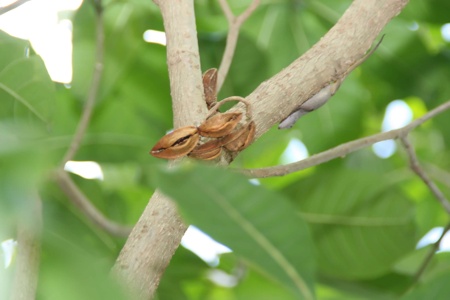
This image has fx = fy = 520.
Does the brown seed pod near column 176, row 143 stretch wider than 40 millimeters?

nope

The brown seed pod near column 176, row 143 or the thin twig near column 89, row 206, which one's closer?

the brown seed pod

Can you estimate how long the brown seed pod near column 176, row 143 is? In millimetres, please.

46 millimeters

